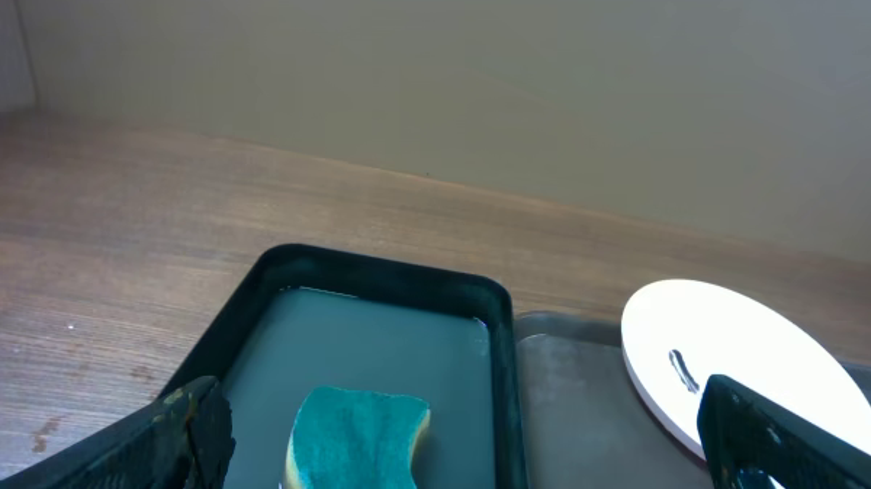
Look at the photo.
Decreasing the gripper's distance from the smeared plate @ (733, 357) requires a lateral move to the right.
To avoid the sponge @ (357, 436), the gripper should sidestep right.
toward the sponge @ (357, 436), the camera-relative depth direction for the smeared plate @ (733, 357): closer
